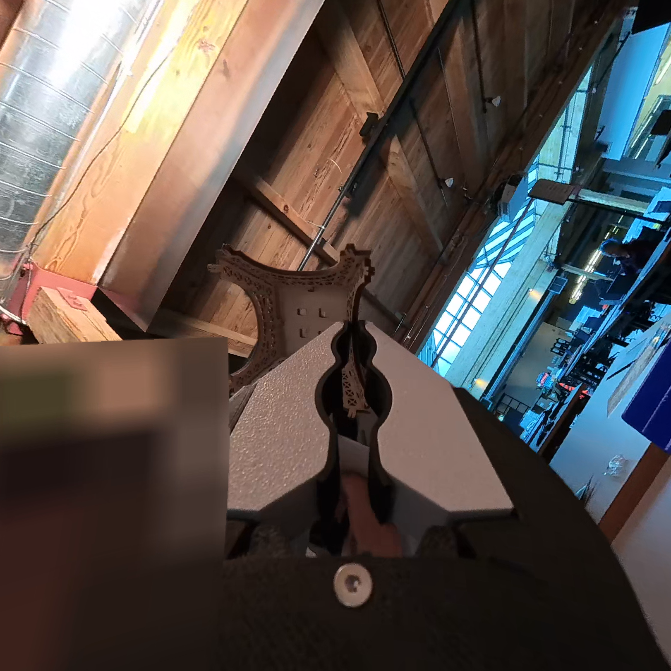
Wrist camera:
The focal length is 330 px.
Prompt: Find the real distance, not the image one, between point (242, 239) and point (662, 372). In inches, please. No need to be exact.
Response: about 118 inches

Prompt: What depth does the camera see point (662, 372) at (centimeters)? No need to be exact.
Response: about 39 centimeters

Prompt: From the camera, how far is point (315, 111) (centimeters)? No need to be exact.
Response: about 296 centimeters

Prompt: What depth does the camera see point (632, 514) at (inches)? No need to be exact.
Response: about 19 inches

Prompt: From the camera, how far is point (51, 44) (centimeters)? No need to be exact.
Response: about 122 centimeters

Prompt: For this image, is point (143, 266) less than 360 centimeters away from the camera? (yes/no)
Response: yes

